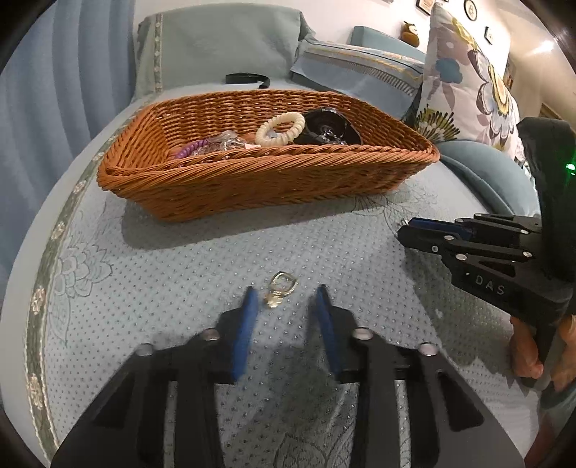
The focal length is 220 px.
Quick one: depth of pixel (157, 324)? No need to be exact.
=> 11 centimetres, roughly.
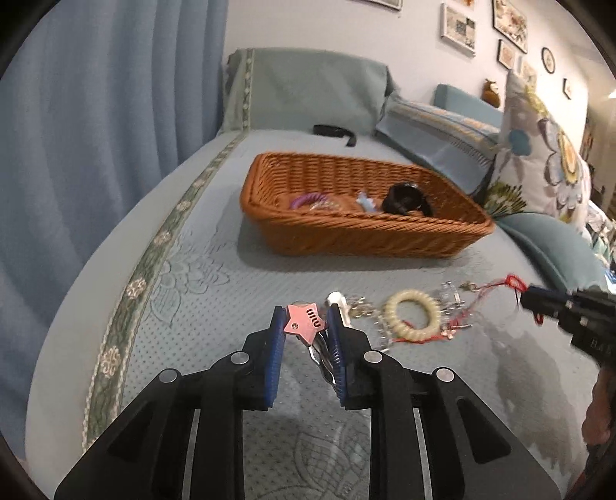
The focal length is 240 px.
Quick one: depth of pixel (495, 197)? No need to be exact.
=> 40 centimetres, roughly.
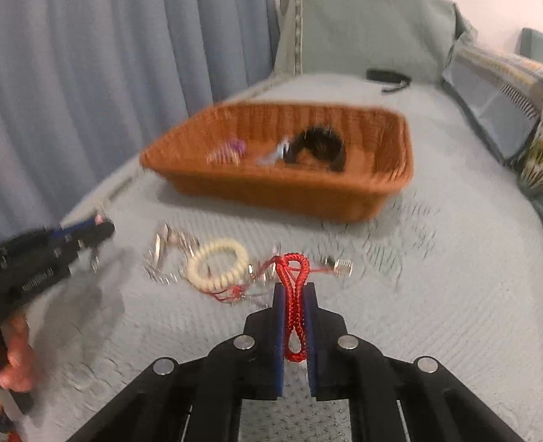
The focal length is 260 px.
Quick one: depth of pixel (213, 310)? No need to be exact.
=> 19 centimetres, roughly.
